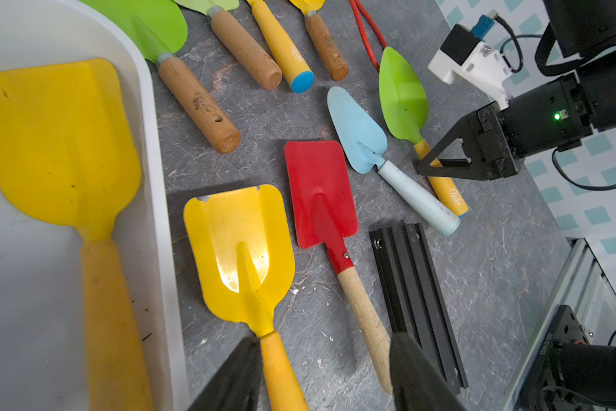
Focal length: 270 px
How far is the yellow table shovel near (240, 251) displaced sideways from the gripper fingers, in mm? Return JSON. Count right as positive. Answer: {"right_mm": -59}
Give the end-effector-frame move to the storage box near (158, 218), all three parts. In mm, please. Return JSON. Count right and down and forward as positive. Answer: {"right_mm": -80, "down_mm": -23, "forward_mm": 50}
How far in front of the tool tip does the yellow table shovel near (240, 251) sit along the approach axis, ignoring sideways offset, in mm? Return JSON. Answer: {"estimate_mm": 94}
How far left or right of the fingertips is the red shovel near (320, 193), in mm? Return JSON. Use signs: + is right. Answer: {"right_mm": -1}
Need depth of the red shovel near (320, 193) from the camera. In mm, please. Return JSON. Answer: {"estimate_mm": 250}
